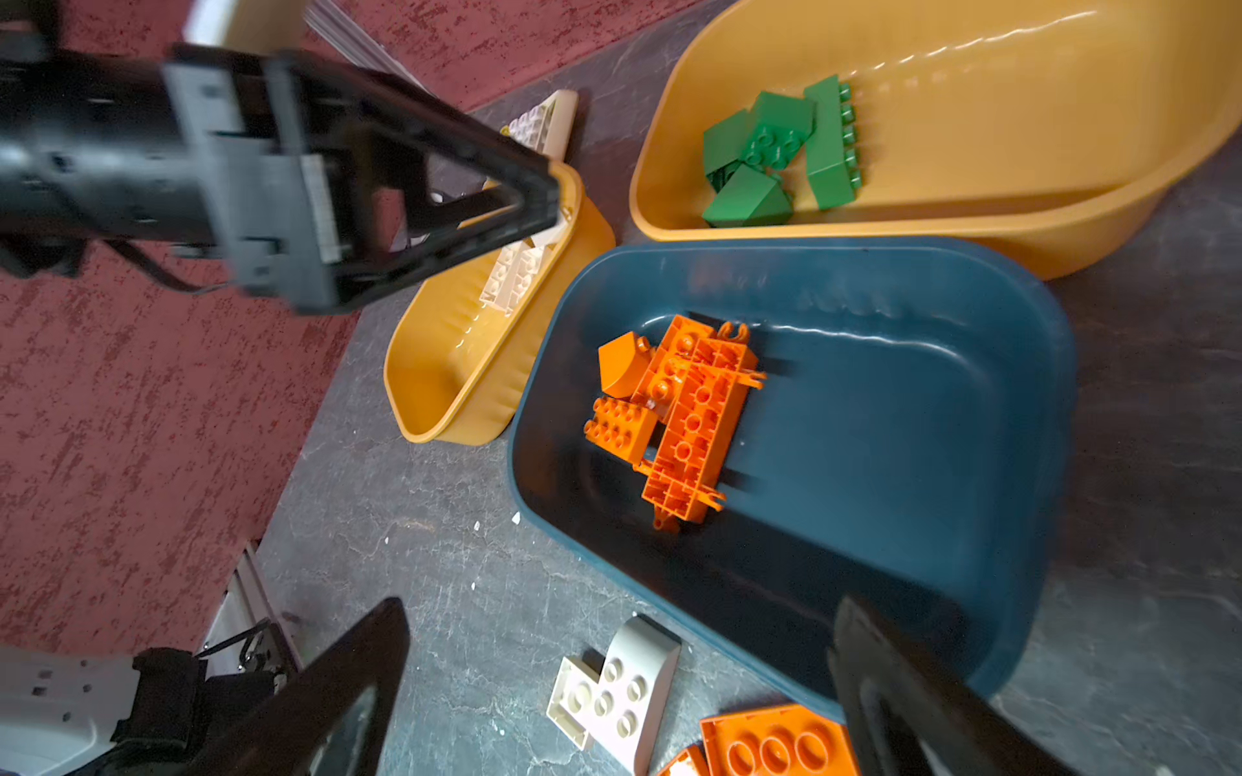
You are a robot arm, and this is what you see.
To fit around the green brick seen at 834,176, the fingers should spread 2.7 centimetres.
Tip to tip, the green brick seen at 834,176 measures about 6.9 centimetres.
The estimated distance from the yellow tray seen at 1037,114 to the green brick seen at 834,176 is 9.1 centimetres.
